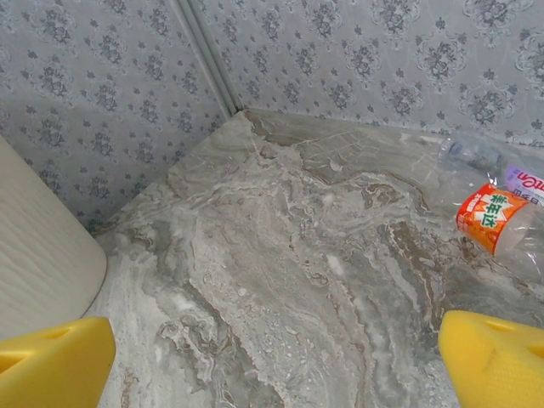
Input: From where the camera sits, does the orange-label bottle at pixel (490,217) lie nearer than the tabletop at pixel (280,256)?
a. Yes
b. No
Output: a
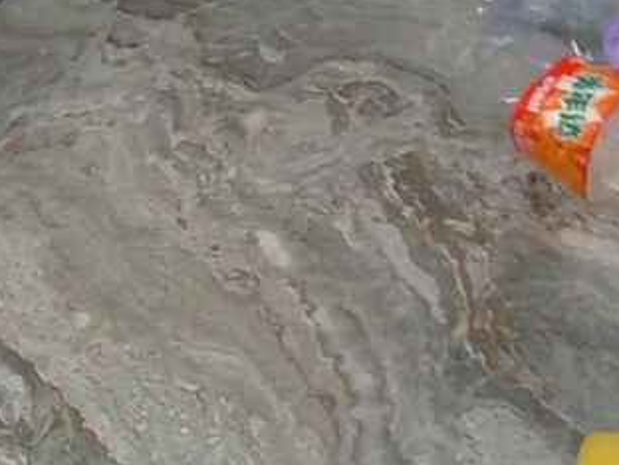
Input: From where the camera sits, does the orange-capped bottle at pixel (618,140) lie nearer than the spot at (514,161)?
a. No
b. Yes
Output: b
